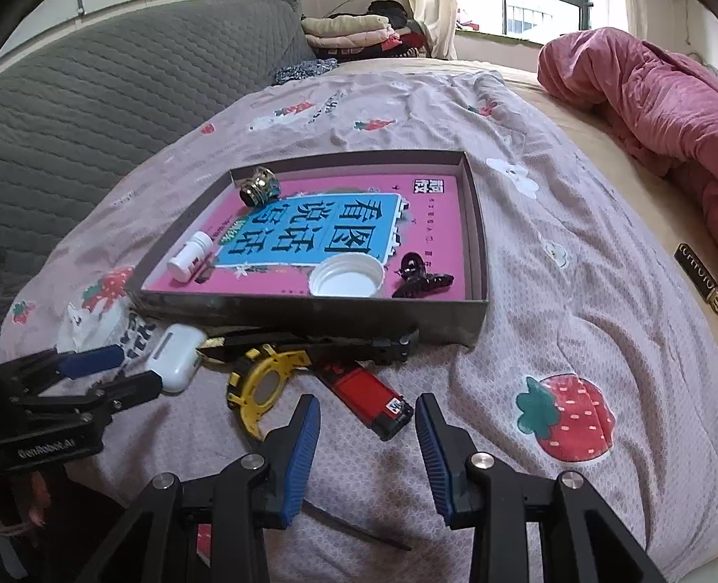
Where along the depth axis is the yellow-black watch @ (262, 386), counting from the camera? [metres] Around 0.166 m.
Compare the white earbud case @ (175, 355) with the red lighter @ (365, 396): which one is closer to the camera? That would be the red lighter.
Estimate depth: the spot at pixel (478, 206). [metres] It's roughly 0.224 m from the lens.
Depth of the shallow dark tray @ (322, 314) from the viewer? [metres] It's about 0.184 m away.
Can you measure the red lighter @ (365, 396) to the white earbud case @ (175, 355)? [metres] Just about 0.144 m.
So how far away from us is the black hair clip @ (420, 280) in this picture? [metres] Roughly 0.193 m from the viewpoint.
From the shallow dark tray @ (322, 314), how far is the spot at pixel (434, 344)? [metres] I get 0.071 m.
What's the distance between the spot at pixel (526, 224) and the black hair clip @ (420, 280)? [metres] I'd say 0.133 m.
